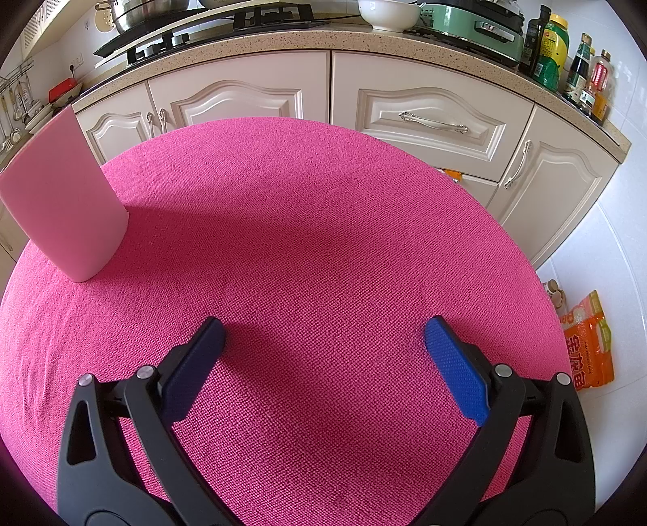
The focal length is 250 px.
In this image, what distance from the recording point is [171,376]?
64 mm

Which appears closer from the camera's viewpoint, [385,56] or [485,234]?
[485,234]

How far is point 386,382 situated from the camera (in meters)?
0.102

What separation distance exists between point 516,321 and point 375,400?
0.324ft

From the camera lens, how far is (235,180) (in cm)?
18.4

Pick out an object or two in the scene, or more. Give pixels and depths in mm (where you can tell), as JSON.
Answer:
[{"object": "orange bag", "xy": [590, 344]}, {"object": "holder", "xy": [67, 206]}, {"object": "pink cloth", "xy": [324, 223], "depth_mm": 158}]

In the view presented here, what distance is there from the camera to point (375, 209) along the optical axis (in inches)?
6.51

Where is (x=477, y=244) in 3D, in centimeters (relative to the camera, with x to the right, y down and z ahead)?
(10.4, -0.3, 14.8)

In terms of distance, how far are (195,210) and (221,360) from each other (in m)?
0.112

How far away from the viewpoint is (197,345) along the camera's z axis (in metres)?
0.085

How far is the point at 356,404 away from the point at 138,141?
75.9cm

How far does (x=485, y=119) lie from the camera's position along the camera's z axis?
14.27 inches

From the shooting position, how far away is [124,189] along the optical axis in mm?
184

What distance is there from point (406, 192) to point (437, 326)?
0.108 meters

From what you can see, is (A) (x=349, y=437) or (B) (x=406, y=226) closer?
(A) (x=349, y=437)

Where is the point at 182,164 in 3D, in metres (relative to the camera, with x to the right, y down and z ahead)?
(-0.135, -0.081, 0.200)

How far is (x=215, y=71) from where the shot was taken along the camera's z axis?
354 mm
